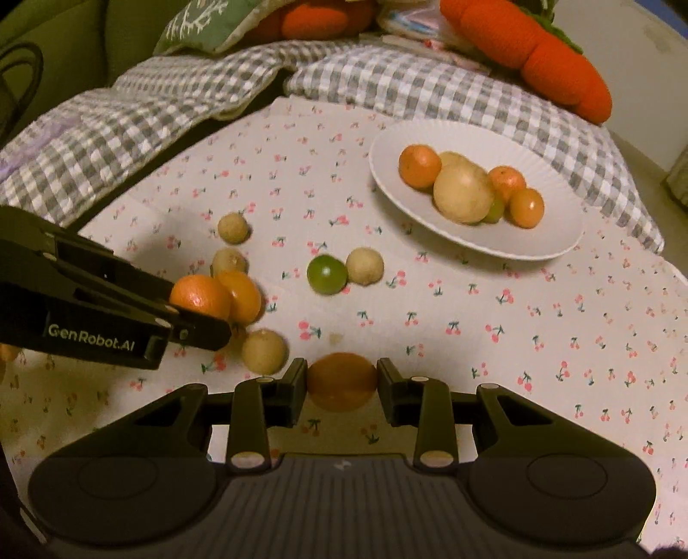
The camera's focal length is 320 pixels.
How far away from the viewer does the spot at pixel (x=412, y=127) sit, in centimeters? Around 29.6 centimeters.
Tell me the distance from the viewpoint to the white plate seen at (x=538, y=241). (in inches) Around 8.7 inches.
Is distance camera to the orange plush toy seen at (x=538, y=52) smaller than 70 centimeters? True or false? True.
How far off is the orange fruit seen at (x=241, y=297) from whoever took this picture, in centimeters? Around 19.5 centimeters.
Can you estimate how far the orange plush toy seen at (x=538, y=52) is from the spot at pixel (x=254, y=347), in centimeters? Around 52.3 centimeters.
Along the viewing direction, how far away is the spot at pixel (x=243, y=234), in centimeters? Around 24.5 centimeters.
